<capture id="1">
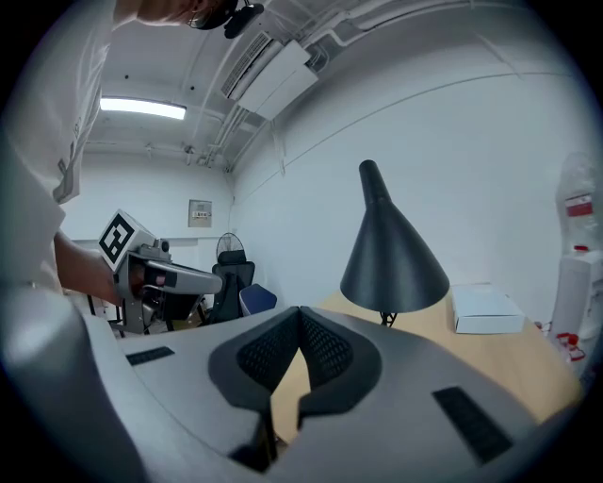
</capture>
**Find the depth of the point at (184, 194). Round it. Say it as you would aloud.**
Two hundred thirty centimetres.

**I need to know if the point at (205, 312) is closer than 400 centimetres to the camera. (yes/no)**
Yes.

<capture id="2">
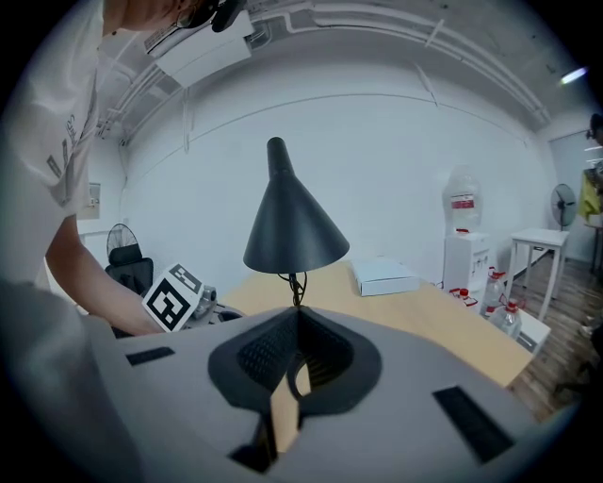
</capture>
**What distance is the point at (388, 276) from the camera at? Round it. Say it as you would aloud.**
Forty-nine centimetres.

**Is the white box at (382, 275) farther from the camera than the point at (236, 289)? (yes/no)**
No.

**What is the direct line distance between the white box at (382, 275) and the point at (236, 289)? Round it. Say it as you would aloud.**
Seventy-eight centimetres.

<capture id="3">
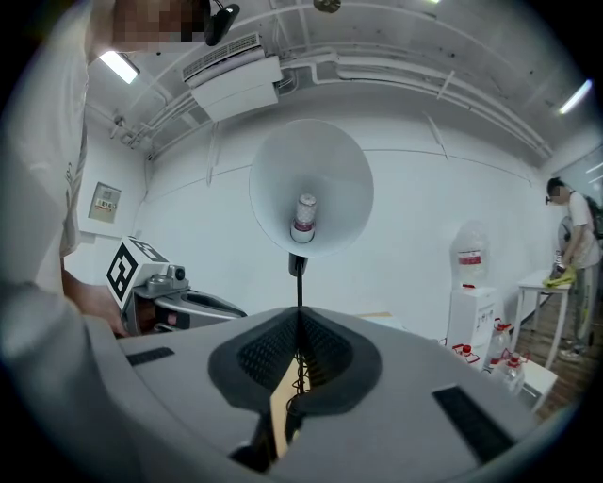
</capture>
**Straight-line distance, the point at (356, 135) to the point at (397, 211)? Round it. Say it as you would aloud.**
Eighty-five centimetres.

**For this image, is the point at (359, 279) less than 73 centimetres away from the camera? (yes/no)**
No.

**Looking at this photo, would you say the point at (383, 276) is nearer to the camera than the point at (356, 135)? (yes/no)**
Yes.

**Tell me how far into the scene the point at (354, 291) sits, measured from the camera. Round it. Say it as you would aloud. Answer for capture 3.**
Ninety-nine centimetres.

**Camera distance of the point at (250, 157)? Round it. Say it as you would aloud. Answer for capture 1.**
Two hundred forty-four centimetres.

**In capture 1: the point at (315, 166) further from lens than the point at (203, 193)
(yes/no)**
No.

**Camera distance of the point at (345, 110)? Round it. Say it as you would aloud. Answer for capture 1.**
One hundred eight centimetres.

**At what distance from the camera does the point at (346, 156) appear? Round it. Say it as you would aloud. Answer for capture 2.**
Ninety-six centimetres.

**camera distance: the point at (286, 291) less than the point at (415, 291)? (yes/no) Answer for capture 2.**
No.

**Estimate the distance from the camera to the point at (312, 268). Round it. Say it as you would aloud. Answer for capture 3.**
One hundred eight centimetres.

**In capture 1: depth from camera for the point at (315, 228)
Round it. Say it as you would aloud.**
One hundred thirty-nine centimetres.

